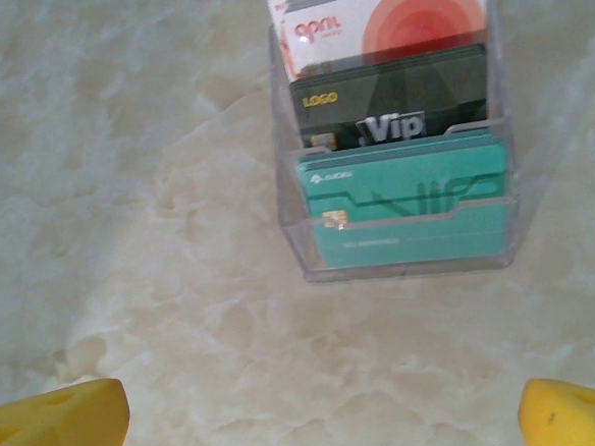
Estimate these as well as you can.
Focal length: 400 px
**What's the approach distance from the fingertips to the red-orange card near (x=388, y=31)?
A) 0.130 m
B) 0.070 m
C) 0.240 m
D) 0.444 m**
A)

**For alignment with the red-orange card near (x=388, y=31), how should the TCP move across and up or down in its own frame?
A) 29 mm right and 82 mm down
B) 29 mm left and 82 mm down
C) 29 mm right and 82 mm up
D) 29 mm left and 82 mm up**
C)

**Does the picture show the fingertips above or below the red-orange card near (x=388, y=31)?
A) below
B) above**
A)

